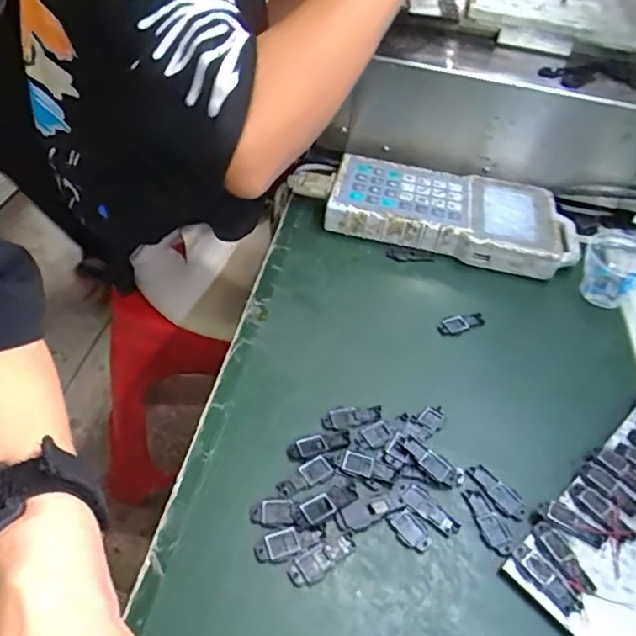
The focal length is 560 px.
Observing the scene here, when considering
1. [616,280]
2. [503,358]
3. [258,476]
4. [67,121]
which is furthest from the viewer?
[67,121]

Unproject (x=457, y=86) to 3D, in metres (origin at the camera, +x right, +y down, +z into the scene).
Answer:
(0.127, -0.211, 0.507)

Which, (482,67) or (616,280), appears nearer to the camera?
(616,280)

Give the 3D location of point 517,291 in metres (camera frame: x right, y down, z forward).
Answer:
(0.169, -0.022, 0.471)

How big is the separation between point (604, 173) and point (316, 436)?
38.8cm

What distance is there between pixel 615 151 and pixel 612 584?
0.382 meters

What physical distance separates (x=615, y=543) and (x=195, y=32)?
0.415 metres

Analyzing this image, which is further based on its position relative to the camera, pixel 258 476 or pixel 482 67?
pixel 482 67

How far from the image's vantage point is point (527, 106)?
0.492m

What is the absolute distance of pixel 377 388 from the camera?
15.03 inches

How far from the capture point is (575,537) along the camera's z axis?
315 millimetres

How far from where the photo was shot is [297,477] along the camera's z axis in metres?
0.331

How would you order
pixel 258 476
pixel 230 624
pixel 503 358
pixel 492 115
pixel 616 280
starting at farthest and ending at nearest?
pixel 492 115, pixel 616 280, pixel 503 358, pixel 258 476, pixel 230 624

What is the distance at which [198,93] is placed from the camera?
381 mm

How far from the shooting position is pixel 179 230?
0.662m

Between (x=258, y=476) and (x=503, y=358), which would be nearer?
(x=258, y=476)

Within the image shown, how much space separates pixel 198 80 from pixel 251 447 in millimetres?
250

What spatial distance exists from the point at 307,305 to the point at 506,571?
229 millimetres

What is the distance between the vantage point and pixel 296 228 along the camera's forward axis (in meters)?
0.492

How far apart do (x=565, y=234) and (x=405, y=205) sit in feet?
0.473

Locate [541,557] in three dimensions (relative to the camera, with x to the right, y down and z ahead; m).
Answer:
(0.122, 0.131, 0.304)

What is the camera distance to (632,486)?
1.113 feet

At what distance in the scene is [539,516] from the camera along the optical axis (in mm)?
322
